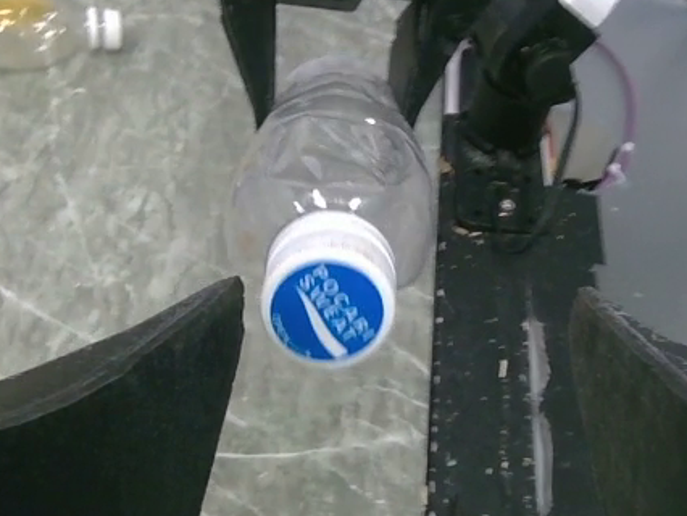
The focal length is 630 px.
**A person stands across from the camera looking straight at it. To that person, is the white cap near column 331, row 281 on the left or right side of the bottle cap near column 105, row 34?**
left

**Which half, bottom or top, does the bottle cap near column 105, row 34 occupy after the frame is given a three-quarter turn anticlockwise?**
top

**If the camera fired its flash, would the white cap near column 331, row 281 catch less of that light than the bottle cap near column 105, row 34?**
no

